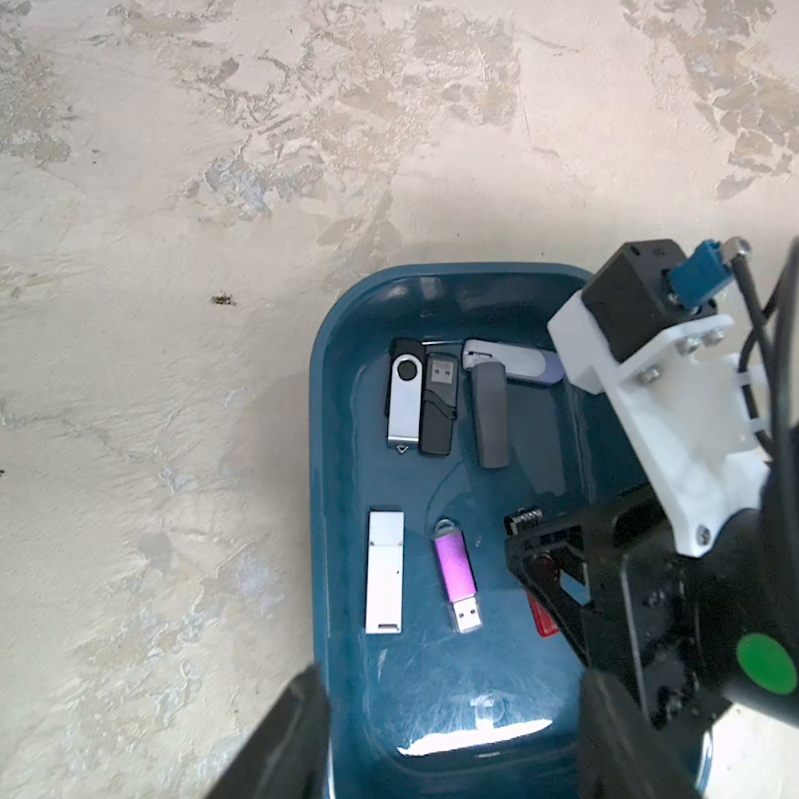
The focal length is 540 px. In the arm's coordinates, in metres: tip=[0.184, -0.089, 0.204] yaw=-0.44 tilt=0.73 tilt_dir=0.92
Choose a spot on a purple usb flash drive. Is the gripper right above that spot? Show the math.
Purple usb flash drive: at (448, 535)
Spot straight below the gripper: (397, 598)
Gap right in the image ≈ 0.026 m
Gap up in the image ≈ 0.029 m
Image right, in the arm's axes = (cos(yaw), sin(yaw)) = (cos(-0.44), sin(-0.44)) = (0.905, -0.426)
Image up, in the arm's axes = (-sin(yaw), cos(yaw)) = (0.426, 0.905)
Move = gap right × image right + gap up × image up = 0.026 × (0.905, -0.426) + 0.029 × (0.426, 0.905) = (0.036, 0.015) m
Goal = tip + move = (0.184, -0.089) + (0.036, 0.015) = (0.220, -0.074) m
Distance to move = √(0.036² + 0.015²) = 0.039 m
Lined up (within 0.02 m)? 0.039 ≥ 0.02, so no
